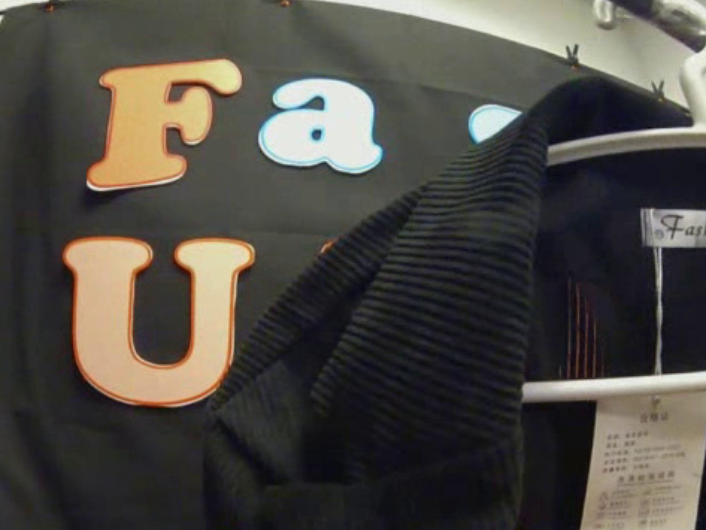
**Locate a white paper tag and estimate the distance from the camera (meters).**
(644,481), 0.138m

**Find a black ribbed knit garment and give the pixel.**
(403,378)

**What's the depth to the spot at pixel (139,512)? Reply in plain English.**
Close to 0.638m.

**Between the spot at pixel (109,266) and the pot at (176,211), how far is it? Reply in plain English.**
This photo doesn't show any pot.

